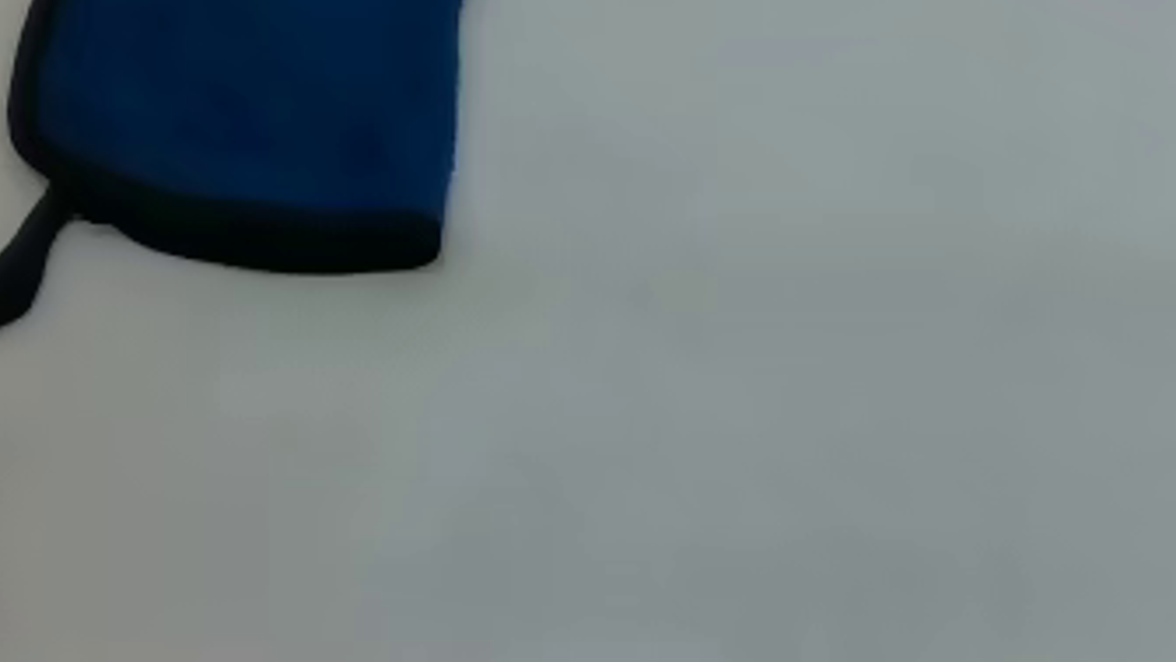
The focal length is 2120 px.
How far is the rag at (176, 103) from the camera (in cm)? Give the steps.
Physical span ≈ 11.5 cm
Opposite edges: (11, 85), (457, 135)
Apparent span = sqrt((457 - 11)^2 + (135 - 85)^2) = 449 px
Depth = focal length * physical span / apparent span = 2120 * 11.5 / 449 = 54.3 cm
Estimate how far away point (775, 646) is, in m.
0.50
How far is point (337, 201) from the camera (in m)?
0.54
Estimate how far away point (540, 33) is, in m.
0.58
